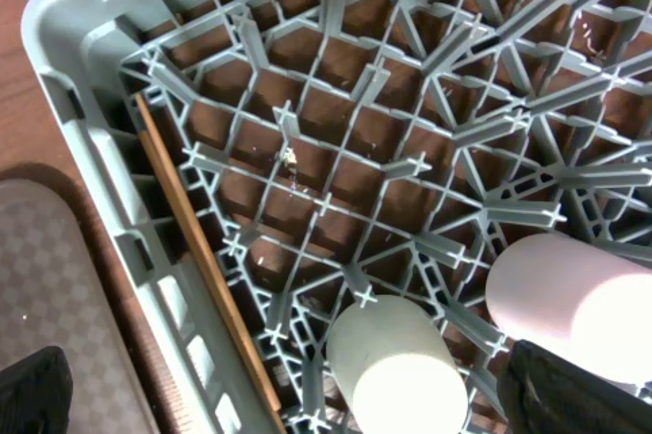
If the gripper moves right in the camera's view, relative to the white cup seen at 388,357 is it heading toward it or away from it?
Toward it
After turning this image 90 degrees to the left, is the grey rack seen at 594,181 in the bottom or top half?
Top
If the gripper moved left, as seen from its wrist camera, would that carry it toward the white cup?
No
